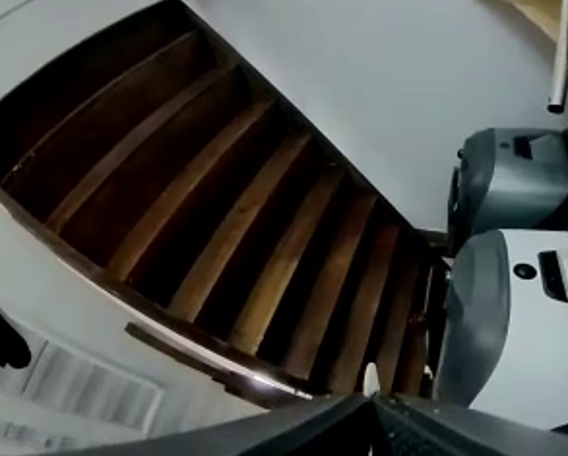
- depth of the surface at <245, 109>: 1.6 meters.
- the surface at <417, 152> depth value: 1.5 meters.
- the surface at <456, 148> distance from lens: 1.4 meters.
